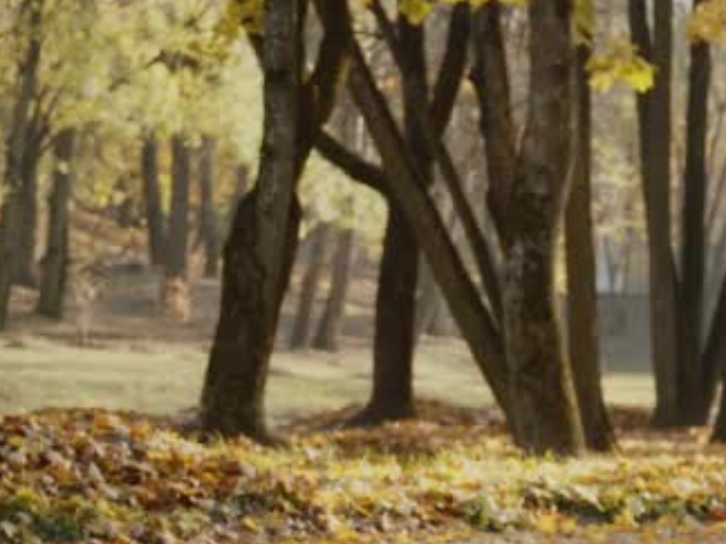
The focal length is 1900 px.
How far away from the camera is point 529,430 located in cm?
1572

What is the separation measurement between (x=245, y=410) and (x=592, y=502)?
400 centimetres

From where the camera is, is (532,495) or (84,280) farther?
(84,280)

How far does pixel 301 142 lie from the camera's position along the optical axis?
16.2m

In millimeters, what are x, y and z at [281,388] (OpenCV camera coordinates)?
(-1435, 2047, 33327)

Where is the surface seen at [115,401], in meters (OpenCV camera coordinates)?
(-3.76, 1.98, 28.94)

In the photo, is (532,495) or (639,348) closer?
(532,495)

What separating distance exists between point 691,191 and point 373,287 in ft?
135

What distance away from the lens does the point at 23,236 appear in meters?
45.6

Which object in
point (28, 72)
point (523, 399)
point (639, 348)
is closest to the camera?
point (523, 399)

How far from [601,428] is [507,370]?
1.60 metres

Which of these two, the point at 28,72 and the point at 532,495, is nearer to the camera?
the point at 532,495

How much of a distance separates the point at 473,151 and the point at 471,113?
14.2 ft

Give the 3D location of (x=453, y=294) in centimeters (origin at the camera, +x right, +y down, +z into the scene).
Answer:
(85, 21, 1771)

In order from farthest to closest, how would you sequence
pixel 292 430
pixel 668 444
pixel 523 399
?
pixel 292 430 → pixel 668 444 → pixel 523 399

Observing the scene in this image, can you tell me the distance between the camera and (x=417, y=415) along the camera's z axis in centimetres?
2488

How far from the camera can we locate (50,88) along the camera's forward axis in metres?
37.9

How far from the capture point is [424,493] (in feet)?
41.2

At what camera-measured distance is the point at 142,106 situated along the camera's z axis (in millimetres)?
37192

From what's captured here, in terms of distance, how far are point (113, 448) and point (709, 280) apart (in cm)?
5437

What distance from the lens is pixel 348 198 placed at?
39481 millimetres

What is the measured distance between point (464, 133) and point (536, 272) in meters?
29.1

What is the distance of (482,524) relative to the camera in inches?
479
